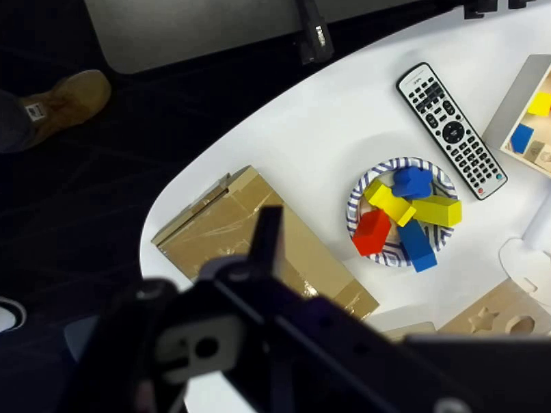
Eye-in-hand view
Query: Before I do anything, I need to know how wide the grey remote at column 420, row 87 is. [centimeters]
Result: Maybe 5.0 centimeters.
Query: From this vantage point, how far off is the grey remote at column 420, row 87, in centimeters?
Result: Looks like 63.8 centimeters.
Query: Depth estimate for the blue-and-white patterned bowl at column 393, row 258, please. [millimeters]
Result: Roughly 677 millimeters from the viewpoint.
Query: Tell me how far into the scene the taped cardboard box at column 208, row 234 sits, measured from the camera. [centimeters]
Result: About 61.3 centimeters from the camera.
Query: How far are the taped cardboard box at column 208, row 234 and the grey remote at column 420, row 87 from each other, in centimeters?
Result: Best guess: 32.3 centimeters.
